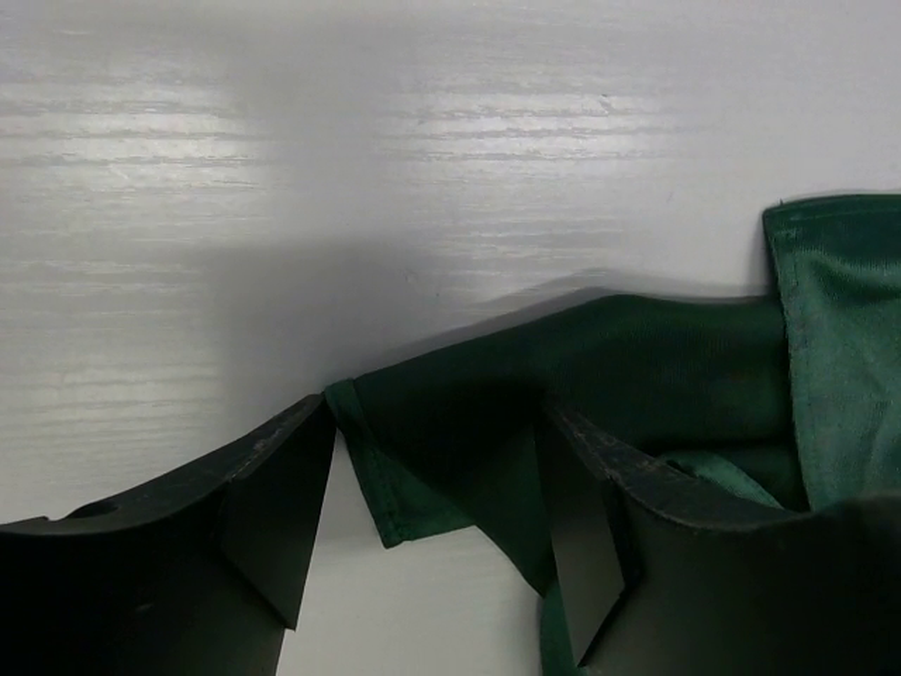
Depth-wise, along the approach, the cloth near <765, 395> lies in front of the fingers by 13 millimetres.
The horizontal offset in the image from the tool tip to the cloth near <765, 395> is 103 millimetres right.
